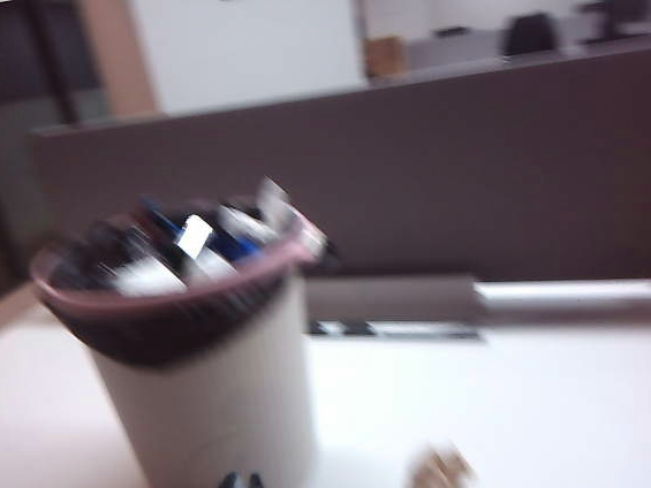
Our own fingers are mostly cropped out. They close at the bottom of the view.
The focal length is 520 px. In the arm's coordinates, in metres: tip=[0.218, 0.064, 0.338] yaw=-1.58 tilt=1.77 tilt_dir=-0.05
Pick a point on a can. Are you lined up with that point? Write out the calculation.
Can: pixel (203, 381)
Spot straight below the gripper: below the picture
Gap right in the picture ~ -0.099 m
Gap up in the picture ~ 0.292 m
Picture right, in the arm's axes = (cos(yaw), sin(yaw)) = (cos(-1.58), sin(-1.58)) = (-0.009, -1.000)
Picture up, in the arm's axes = (-sin(yaw), cos(yaw)) = (1.000, -0.009)
Move = gap right * picture right + gap up * picture up = -0.099 * (-0.009, -1.000) + 0.292 * (1.000, -0.009) = (0.293, 0.096) m
Target = tip + move = (0.218, 0.064) + (0.293, 0.096) = (0.511, 0.160) m
Distance to move = sqrt(0.293**2 + 0.096**2) = 0.308 m
Lined up (within 0.02 m)? 0.308 >= 0.02, so no
